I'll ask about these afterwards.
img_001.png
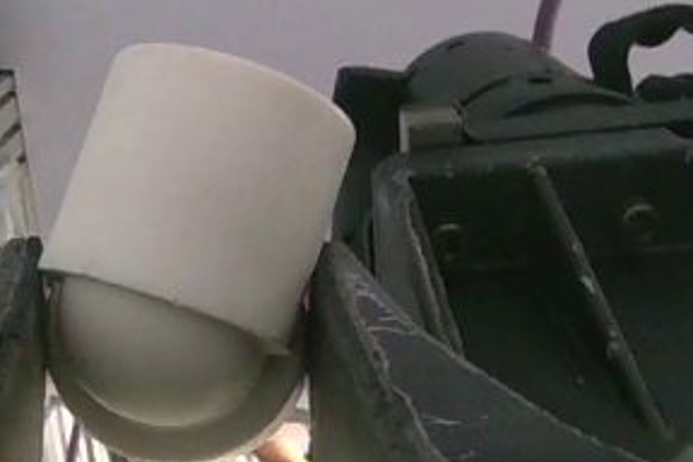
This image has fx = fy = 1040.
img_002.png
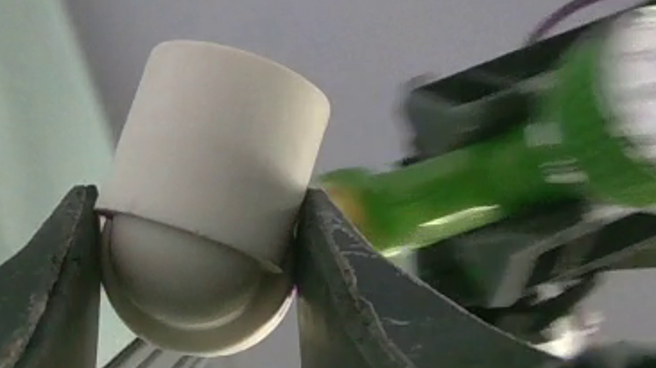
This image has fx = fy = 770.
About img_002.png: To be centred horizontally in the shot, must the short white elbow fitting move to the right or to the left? right
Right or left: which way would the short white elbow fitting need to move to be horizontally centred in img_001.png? right
